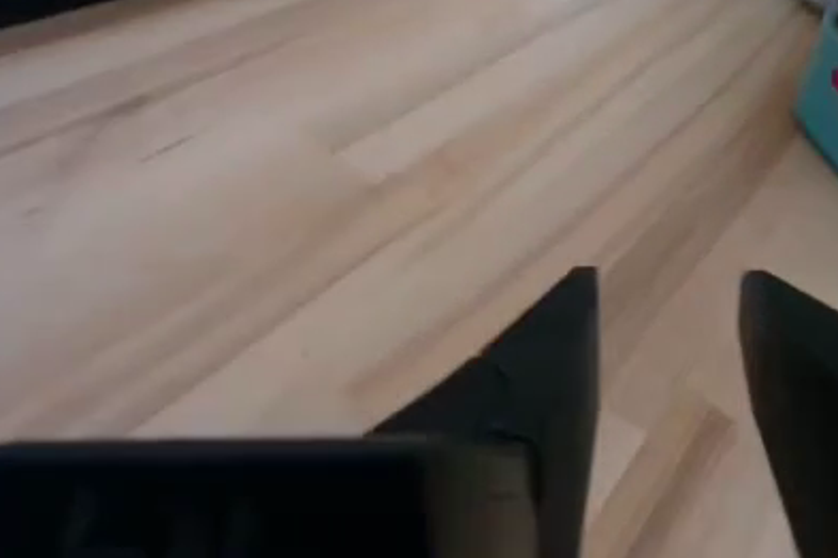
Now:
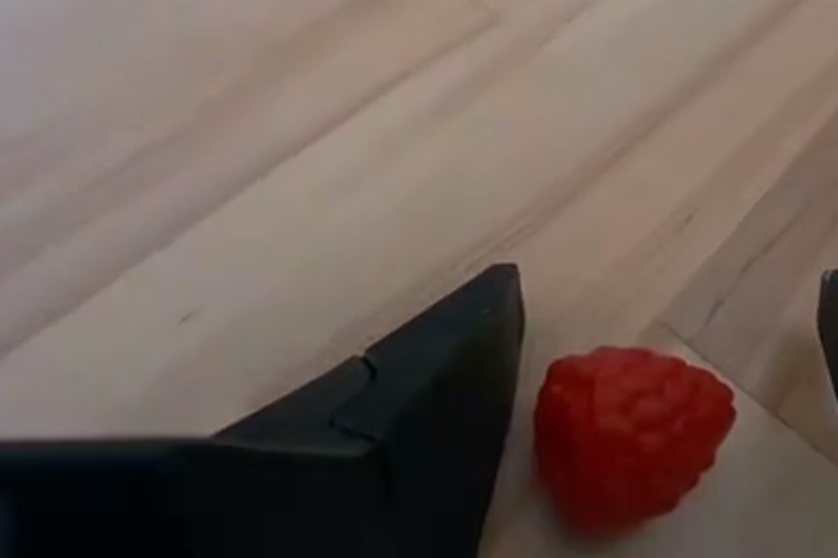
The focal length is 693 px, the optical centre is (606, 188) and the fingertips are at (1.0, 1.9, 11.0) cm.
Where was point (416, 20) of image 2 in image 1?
[402, 204]
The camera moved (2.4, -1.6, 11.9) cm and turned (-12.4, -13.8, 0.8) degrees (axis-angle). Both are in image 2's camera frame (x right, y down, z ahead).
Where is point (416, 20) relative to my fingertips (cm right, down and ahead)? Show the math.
Same point in image 1: (402, 204)
Lens distortion: small
Corrected for the turn = (402, 204) rotated by (12.4, 13.8, -0.8) degrees = (572, 56)
Parallax in x = 572 − 416 = 156 px
Pixels from centre = 572 − 606 = -34 px
Depth = (focal length × move right − pixels from centre × move ahead) / parallax = (693 × 2.4 − (-34) × 11.9) / 156 = (1663.2 − (-404.6)) / 156 = 2067.8 / 156 = 13.3 cm
Right of the camera = (x − centre x) × depth / focal length = (416 − 606) × 13.3 / 693 = -3.6 cm
Down from the camera = (y − centre y) × depth / focal length = (20 − 188) × 13.3 / 693 = -3.2 cm
From the fingertips = (right, down, depth) − fingertips = (-3.6, -3.2, 13.3) − (1.0, 1.9, 11.0) = (-4.6, -5.1, 2.3) cm
Between the fingers? no
